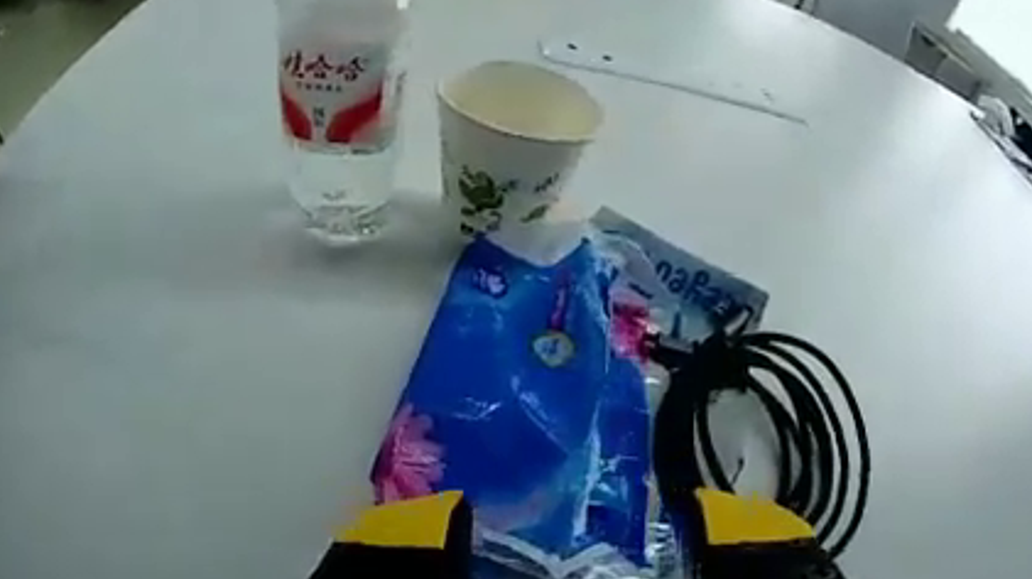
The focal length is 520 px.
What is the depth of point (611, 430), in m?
0.19
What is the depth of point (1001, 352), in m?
0.36
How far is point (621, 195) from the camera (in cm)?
32.7
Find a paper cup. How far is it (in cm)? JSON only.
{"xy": [516, 170], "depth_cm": 21.1}
